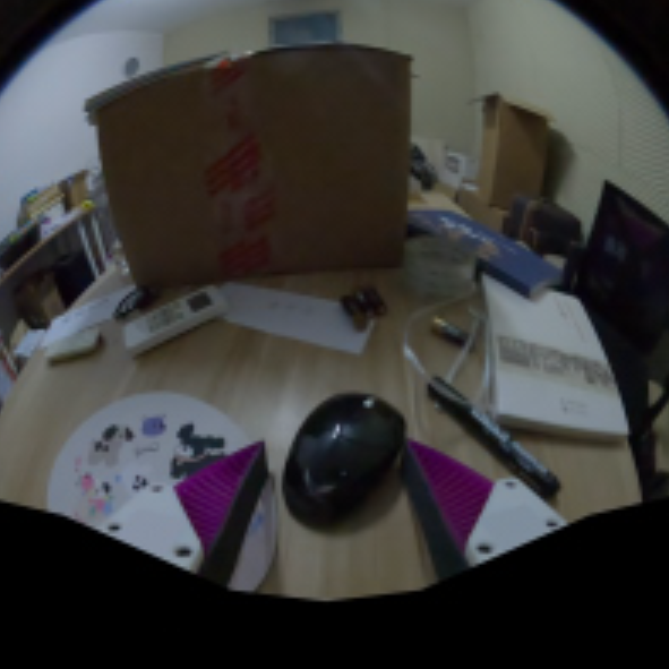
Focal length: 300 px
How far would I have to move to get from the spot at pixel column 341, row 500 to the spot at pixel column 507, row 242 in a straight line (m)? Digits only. 0.52
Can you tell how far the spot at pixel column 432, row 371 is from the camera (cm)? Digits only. 26
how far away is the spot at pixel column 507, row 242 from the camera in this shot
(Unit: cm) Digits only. 47
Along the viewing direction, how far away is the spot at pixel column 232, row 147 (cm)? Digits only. 28
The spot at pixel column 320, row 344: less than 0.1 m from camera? Nope.
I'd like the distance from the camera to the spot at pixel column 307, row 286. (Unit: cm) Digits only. 38
